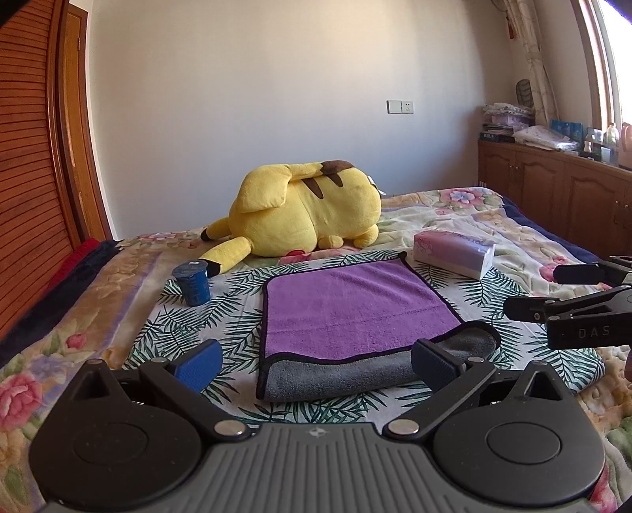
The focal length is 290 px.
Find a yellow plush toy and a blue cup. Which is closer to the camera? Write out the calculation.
Yellow plush toy: at (292, 207), depth ≈ 67.0 cm
Blue cup: at (192, 278), depth ≈ 46.7 cm
Comparison: 46.7 < 67.0
Answer: blue cup
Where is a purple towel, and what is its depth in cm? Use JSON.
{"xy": [341, 330], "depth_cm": 39.8}
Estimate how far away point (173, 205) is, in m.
1.598
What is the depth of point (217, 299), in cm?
51.0
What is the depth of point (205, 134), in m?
1.447
